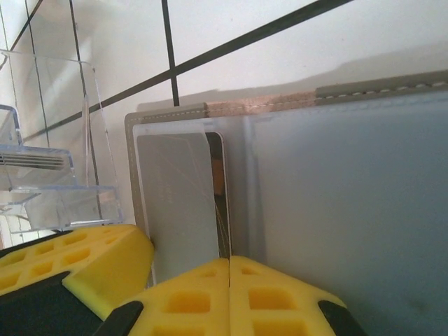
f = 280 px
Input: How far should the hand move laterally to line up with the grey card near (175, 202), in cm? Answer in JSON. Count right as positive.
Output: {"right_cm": -2.3}
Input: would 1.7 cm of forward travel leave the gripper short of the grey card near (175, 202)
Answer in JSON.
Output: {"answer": true}
